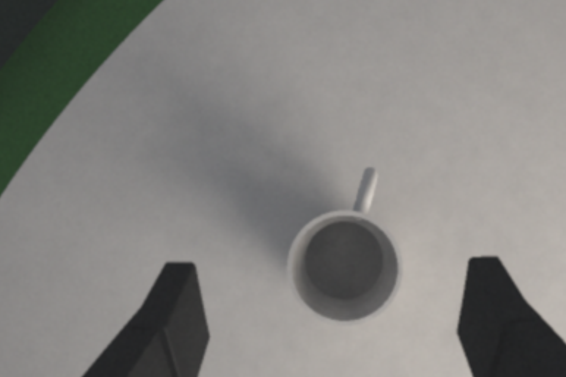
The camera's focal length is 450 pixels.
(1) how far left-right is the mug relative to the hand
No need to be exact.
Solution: Right by 15 millimeters.
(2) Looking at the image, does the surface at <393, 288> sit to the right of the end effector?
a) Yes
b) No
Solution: a
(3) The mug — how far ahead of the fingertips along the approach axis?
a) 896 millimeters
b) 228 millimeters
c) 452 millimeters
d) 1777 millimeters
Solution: b
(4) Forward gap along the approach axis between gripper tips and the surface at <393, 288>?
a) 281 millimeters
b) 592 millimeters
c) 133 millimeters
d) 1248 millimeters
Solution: c
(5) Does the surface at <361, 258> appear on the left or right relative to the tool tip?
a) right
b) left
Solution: a
